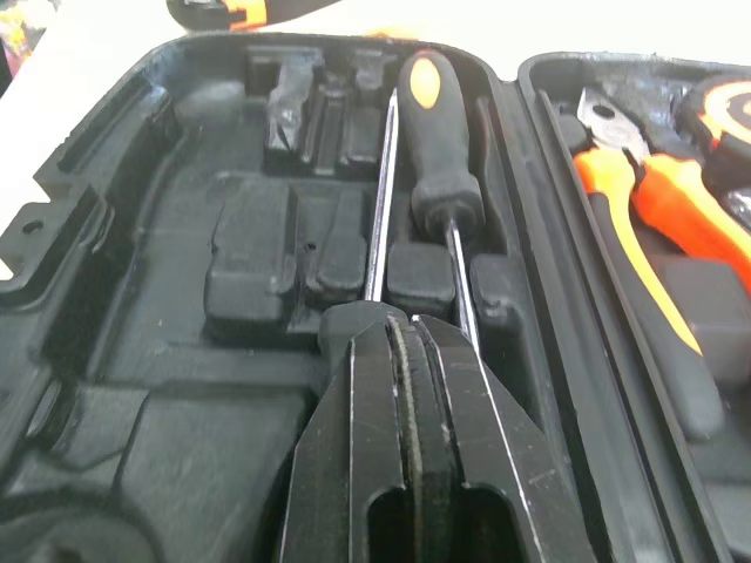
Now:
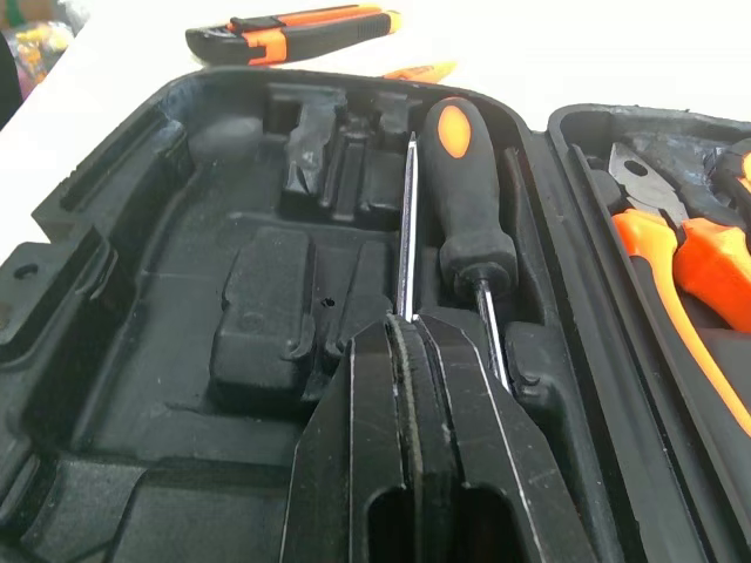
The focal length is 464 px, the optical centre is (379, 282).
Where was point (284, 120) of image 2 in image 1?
[264, 81]
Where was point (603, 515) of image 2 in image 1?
[550, 410]
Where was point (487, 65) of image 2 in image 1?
[466, 19]
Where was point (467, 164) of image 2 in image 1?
[437, 114]
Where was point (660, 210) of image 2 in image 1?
[623, 149]
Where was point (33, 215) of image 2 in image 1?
[34, 177]
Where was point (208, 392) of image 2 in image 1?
[204, 329]
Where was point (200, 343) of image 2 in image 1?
[195, 288]
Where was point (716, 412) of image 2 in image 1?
[656, 322]
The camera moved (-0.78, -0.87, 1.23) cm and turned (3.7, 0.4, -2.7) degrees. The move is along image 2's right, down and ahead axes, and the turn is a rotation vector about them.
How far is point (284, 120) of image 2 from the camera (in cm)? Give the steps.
Same point in image 1: (264, 81)
Lens distortion: small
Without the rotation = (264, 81) rotated by (-3.7, -0.4, 2.7) degrees = (272, 110)
Shift in x = 272 - 284 = -12 px
Pixels from centre = 272 - 379 = -107 px
Depth = (focal length × move right - pixels from centre × move ahead) / shift = (464 × (-0.78) - (-107) × 1.23) / (-12) = (-361.92 - (-131.61)) / (-12) = -230.31 / (-12) = 19.2 cm
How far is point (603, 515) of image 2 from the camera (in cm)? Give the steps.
Same point in image 1: (550, 410)
Lens distortion: small
Without the rotation = (550, 410) rotated by (-3.7, -0.4, 2.7) degrees = (543, 451)
Shift in y = 451 - 515 = -64 px
Pixels from centre = 451 - 282 = 169 px
Depth = (focal length × move down - pixels from centre × move ahead) / shift = (464 × (-0.87) - 169 × 1.23) / (-64) = (-403.68 - 207.87) / (-64) = -611.55 / (-64) = 9.6 cm
